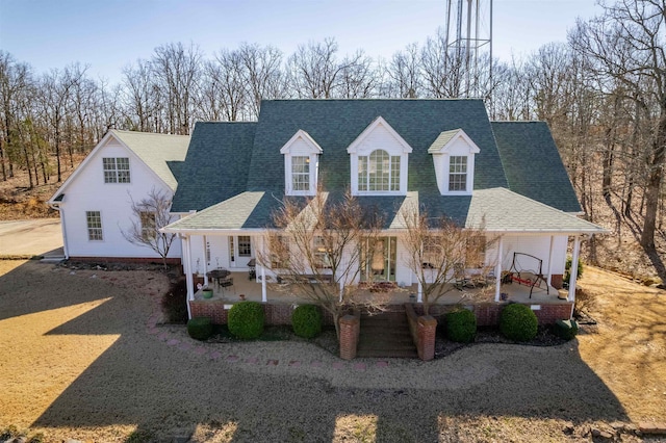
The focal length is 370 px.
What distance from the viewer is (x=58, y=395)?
10.2 metres

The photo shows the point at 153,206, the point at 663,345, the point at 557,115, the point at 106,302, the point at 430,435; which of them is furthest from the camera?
the point at 557,115

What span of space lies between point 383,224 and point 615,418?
26.7ft

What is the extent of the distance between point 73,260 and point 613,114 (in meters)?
37.6

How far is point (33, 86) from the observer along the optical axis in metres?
46.0

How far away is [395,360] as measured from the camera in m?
12.0

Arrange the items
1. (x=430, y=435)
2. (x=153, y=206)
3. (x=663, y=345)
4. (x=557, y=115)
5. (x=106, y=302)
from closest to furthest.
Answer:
(x=430, y=435) → (x=663, y=345) → (x=106, y=302) → (x=153, y=206) → (x=557, y=115)

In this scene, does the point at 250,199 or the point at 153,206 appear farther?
the point at 153,206

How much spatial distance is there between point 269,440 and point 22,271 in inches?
722

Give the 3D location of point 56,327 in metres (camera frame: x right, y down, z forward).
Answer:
(-10.38, 3.97, 14.04)

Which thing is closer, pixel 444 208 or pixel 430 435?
pixel 430 435

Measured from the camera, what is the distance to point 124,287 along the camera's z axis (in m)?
17.7

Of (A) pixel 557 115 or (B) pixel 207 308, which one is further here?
(A) pixel 557 115

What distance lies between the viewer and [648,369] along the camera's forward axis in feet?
37.2

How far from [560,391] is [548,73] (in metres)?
38.8

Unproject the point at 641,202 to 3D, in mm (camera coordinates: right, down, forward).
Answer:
(25916, -1617, 31375)

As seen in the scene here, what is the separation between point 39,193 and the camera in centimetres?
3838

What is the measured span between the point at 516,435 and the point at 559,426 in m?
1.18

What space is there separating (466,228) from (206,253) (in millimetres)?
10885

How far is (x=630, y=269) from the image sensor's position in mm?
22094

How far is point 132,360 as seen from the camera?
38.9 feet

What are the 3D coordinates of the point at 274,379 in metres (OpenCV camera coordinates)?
(-1.73, 4.64, 10.99)

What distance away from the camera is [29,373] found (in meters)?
11.1
